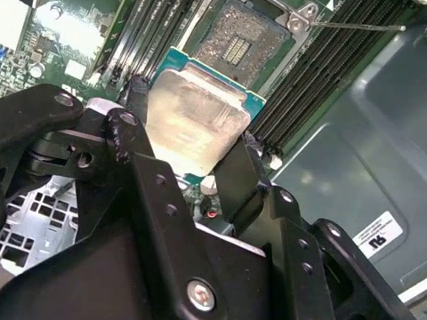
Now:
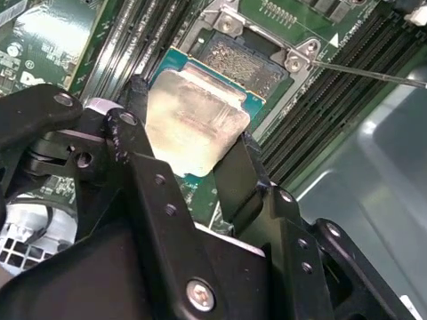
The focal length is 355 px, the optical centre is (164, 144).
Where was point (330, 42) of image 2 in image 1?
[326, 6]
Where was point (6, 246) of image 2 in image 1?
[36, 199]
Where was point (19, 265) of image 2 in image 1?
[47, 215]
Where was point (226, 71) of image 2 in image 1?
[237, 32]
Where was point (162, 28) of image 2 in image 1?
out of view
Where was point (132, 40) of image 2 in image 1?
[157, 4]
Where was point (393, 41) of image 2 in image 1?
[380, 4]
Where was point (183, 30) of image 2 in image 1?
out of view
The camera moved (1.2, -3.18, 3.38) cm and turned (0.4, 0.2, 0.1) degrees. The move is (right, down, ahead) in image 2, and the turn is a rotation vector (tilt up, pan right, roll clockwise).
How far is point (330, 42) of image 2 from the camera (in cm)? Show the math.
In image 1: (326, 6)
Lens distortion: small
Without the rotation = (326, 6) rotated by (-0.4, -0.2, -0.1) degrees = (324, 9)
Parallax in y = 9 - 42 = -33 px
Pixels from centre = 9 - 144 = -135 px
Depth = (focal length * move down - pixels from centre * move ahead) / parallax = (355 * (-3.18) - (-135) * 3.38) / (-33) = (-1128.9 - (-456.3)) / (-33) = -672.6 / (-33) = 20.4 cm
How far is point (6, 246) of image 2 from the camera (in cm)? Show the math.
In image 1: (36, 199)
Lens distortion: small
Without the rotation = (36, 199) rotated by (-0.4, -0.2, -0.1) degrees = (35, 202)
Parallax in y = 202 - 246 = -44 px
Pixels from centre = 202 - 144 = 58 px
Depth = (focal length * move down - pixels from centre * move ahead) / parallax = (355 * (-3.18) - 58 * 3.38) / (-44) = (-1128.9 - 196.04) / (-44) = -1324.94 / (-44) = 30.1 cm
